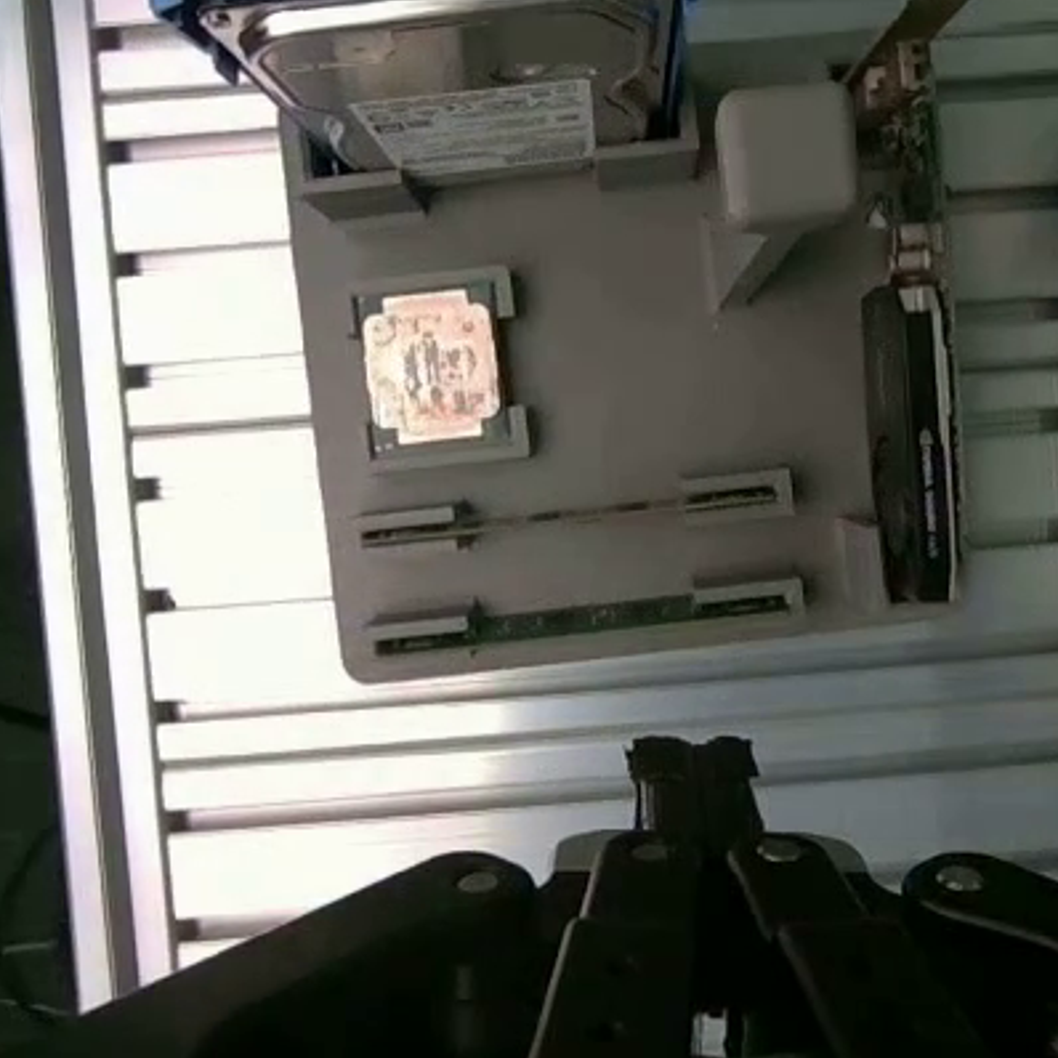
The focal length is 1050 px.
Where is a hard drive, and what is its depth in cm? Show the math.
Location: (450, 35)
Edges: (206, 49), (683, 11)
Span in the image = sqrt((683 - 206)^2 + (49 - 11)^2) = 479 px
Actual span ≈ 10.6 cm
Distance from the camera = focal length * actual span / span in the image = 1050 * 10.6 / 479 = 23.2 cm
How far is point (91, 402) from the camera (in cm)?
36.7
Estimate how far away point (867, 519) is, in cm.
34.8
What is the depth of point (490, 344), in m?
0.34
